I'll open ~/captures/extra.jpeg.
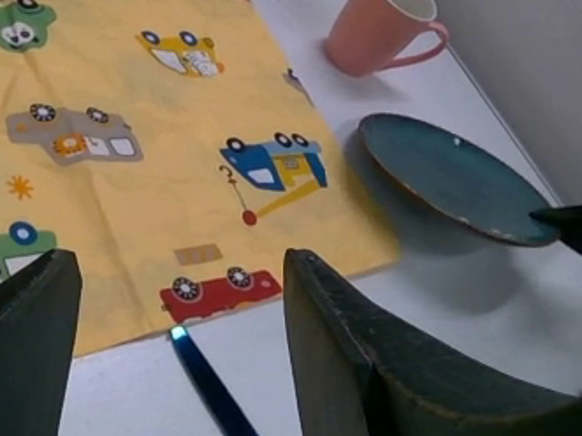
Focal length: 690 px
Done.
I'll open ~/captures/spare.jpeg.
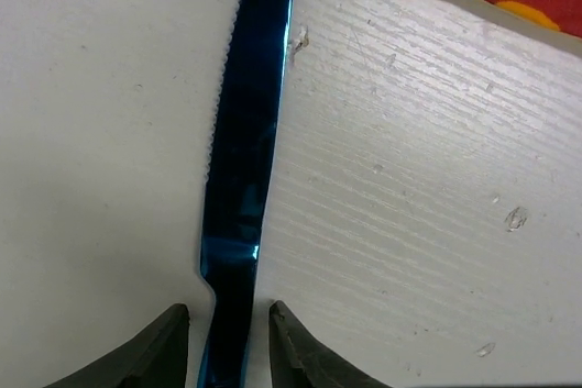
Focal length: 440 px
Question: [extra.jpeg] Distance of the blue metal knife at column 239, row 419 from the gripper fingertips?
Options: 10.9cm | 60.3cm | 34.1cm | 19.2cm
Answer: 34.1cm

